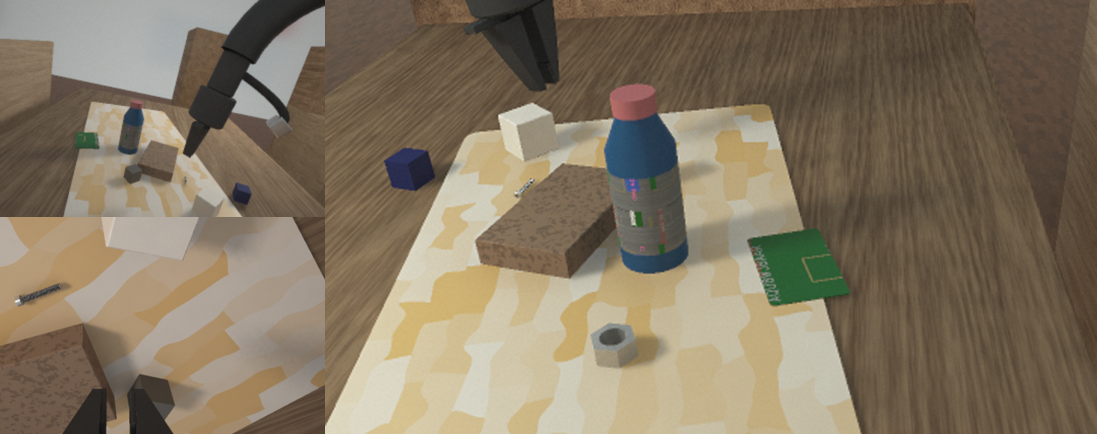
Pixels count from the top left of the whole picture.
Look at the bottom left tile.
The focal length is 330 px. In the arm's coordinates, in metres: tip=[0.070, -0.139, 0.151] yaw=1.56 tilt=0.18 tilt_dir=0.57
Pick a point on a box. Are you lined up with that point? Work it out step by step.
Box: at (4, 392)
Where the gripper would land: (105, 294)
Error right in the image ≈ -0.066 m
Error up in the image ≈ -0.057 m
Image right, in the arm's axes = (cos(yaw), sin(yaw)) = (cos(1.56), sin(1.56)) = (0.011, 1.000)
Image up, in the arm's axes = (-sin(yaw), cos(yaw)) = (-1.000, 0.011)
Move = error right × image right + error up × image up = -0.066 × (0.011, 1.000) + (-0.057) × (-1.000, 0.011) = (0.056, -0.067) m
Target = tip + move = (0.070, -0.139) + (0.056, -0.067) = (0.126, -0.206) m
Distance to move = √(0.056² + (-0.067)²) = 0.087 m
Lined up (within 0.02 m)? 0.087 ≥ 0.02, so no
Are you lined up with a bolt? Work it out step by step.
Bolt: at (36, 294)
Where the gripper would land: (105, 294)
Error right in the image ≈ -0.040 m
Error up in the image ≈ 0.005 m
Image right, in the arm's axes = (cos(yaw), sin(yaw)) = (cos(1.56), sin(1.56)) = (0.011, 1.000)
Image up, in the arm's axes = (-sin(yaw), cos(yaw)) = (-1.000, 0.011)
Move = error right × image right + error up × image up = -0.040 × (0.011, 1.000) + 0.005 × (-1.000, 0.011) = (-0.005, -0.040) m
Target = tip + move = (0.070, -0.139) + (-0.005, -0.040) = (0.065, -0.179) m
Distance to move = √((-0.005)² + (-0.040)²) = 0.040 m
Lined up (within 0.02 m)? 0.040 ≥ 0.02, so no
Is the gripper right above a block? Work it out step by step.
Block: at (156, 392)
Where the gripper would land: (105, 294)
Error right in the image ≈ 0.034 m
Error up in the image ≈ -0.077 m
Image right, in the arm's axes = (cos(yaw), sin(yaw)) = (cos(1.56), sin(1.56)) = (0.011, 1.000)
Image up, in the arm's axes = (-sin(yaw), cos(yaw)) = (-1.000, 0.011)
Move = error right × image right + error up × image up = 0.034 × (0.011, 1.000) + (-0.077) × (-1.000, 0.011) = (0.077, 0.033) m
Target = tip + move = (0.070, -0.139) + (0.077, 0.033) = (0.147, -0.106) m
Distance to move = √(0.077² + 0.033²) = 0.084 m
Lined up (within 0.02 m)? 0.084 ≥ 0.02, so no
